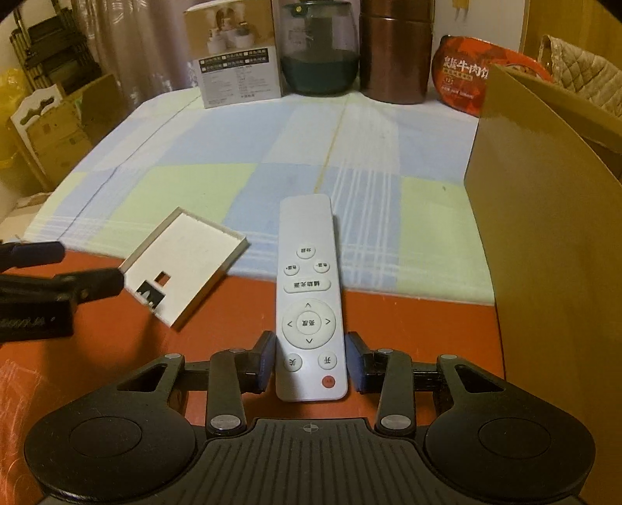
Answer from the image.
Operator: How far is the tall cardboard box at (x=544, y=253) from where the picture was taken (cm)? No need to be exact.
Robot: 11
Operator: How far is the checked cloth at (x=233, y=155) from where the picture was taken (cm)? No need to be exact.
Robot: 30
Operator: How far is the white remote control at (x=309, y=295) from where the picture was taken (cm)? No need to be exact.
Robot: 15
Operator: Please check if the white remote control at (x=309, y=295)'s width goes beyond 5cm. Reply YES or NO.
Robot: NO.
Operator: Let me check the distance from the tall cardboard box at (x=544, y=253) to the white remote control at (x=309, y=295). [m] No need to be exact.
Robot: 0.13
